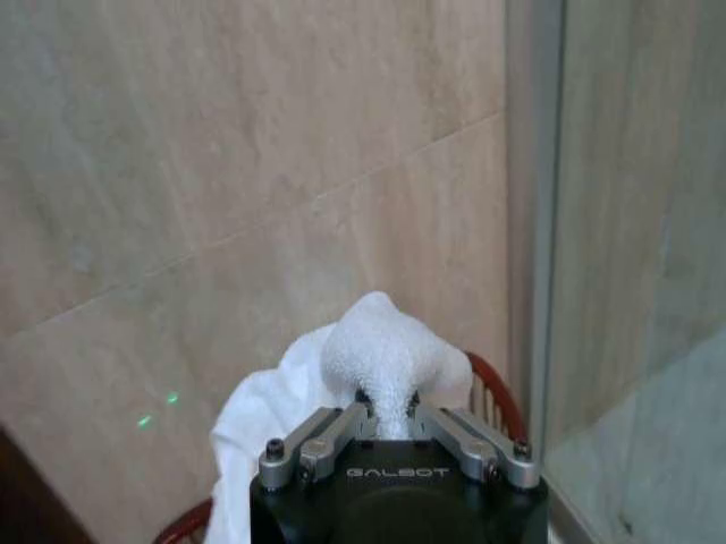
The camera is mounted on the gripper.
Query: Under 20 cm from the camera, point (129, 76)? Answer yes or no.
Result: no
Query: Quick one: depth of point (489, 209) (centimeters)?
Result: about 42.8 cm
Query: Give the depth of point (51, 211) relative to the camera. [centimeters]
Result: about 28.8 cm
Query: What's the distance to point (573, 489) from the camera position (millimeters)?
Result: about 499 mm
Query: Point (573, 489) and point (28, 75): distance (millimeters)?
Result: about 657 mm
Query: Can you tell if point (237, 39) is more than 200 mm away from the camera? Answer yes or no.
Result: yes
